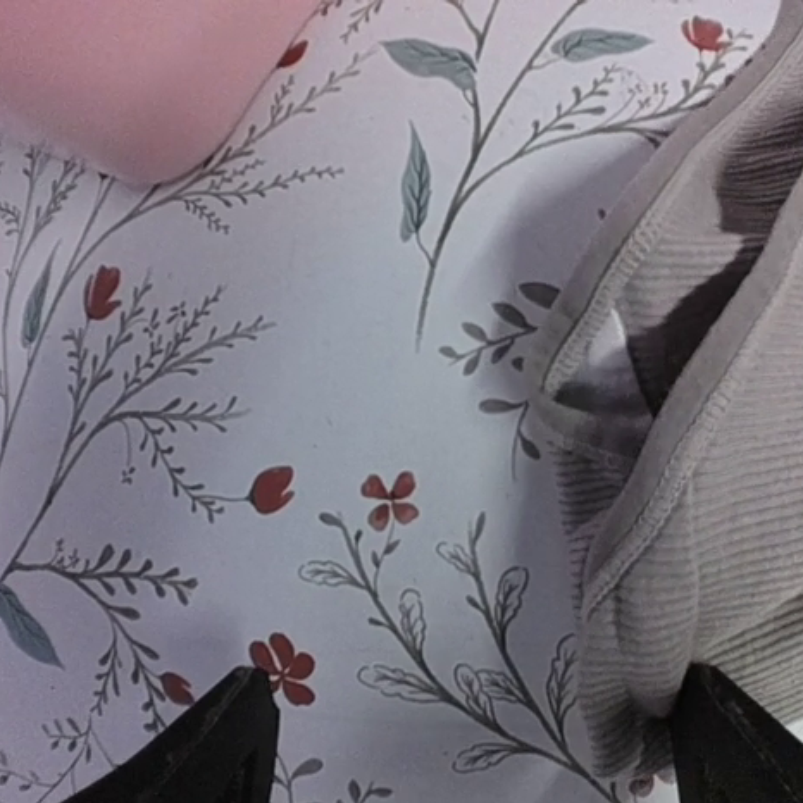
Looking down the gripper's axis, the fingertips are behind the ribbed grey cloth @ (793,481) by 0.01 meters.
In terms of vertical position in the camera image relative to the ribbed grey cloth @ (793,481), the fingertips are further down.
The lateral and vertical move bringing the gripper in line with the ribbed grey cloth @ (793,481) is 0.05 meters right and 0.04 meters up.
